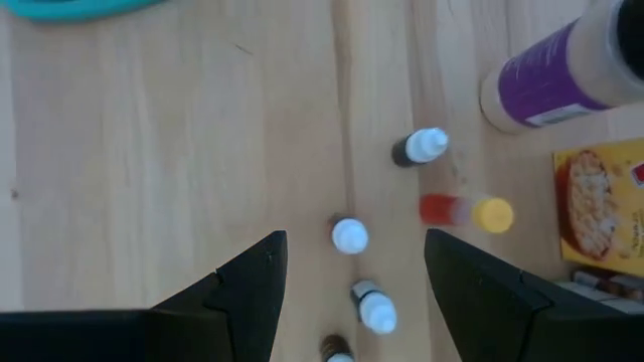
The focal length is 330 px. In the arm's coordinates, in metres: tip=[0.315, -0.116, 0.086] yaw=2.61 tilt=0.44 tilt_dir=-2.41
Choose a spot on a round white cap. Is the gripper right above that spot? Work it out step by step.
Round white cap: pixel (349, 235)
Spot straight below the gripper: (320, 226)
Error right in the picture ≈ 0.009 m
Error up in the picture ≈ -0.003 m
Picture right, in the arm's axes = (cos(yaw), sin(yaw)) = (cos(2.61), sin(2.61)) = (-0.862, 0.507)
Picture up, in the arm's axes = (-sin(yaw), cos(yaw)) = (-0.507, -0.862)
Move = error right × picture right + error up × picture up = 0.009 × (-0.862, 0.507) + (-0.003) × (-0.507, -0.862) = (-0.006, 0.007) m
Goal = tip + move = (0.315, -0.116) + (-0.006, 0.007) = (0.309, -0.109) m
Length of the move = √((-0.006)² + 0.007²) = 0.009 m
Lined up (within 0.02 m)? 0.009 < 0.02, so yes
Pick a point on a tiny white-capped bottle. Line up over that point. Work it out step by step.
Tiny white-capped bottle: pixel (419, 149)
Spot straight below the gripper: (320, 226)
Error right in the picture ≈ 0.047 m
Error up in the picture ≈ 0.042 m
Picture right, in the arm's axes = (cos(yaw), sin(yaw)) = (cos(2.61), sin(2.61)) = (-0.862, 0.507)
Picture up, in the arm's axes = (-sin(yaw), cos(yaw)) = (-0.507, -0.862)
Move = error right × picture right + error up × picture up = 0.047 × (-0.862, 0.507) + 0.042 × (-0.507, -0.862) = (-0.062, -0.012) m
Goal = tip + move = (0.315, -0.116) + (-0.062, -0.012) = (0.253, -0.128) m
Length of the move = √((-0.062)² + (-0.012)²) = 0.063 m
Lined up to begin with (within 0.02 m)? 0.063 ≥ 0.02, so no
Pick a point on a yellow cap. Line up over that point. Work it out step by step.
Yellow cap: pixel (493, 214)
Spot straight below the gripper: (320, 226)
Error right in the picture ≈ 0.068 m
Error up in the picture ≈ 0.008 m
Picture right, in the arm's axes = (cos(yaw), sin(yaw)) = (cos(2.61), sin(2.61)) = (-0.862, 0.507)
Picture up, in the arm's axes = (-sin(yaw), cos(yaw)) = (-0.507, -0.862)
Move = error right × picture right + error up × picture up = 0.068 × (-0.862, 0.507) + 0.008 × (-0.507, -0.862) = (-0.063, 0.028) m
Goal = tip + move = (0.315, -0.116) + (-0.063, 0.028) = (0.252, -0.088) m
Length of the move = √((-0.063)² + 0.028²) = 0.069 m
Lined up to begin with (within 0.02 m)? 0.069 ≥ 0.02, so no
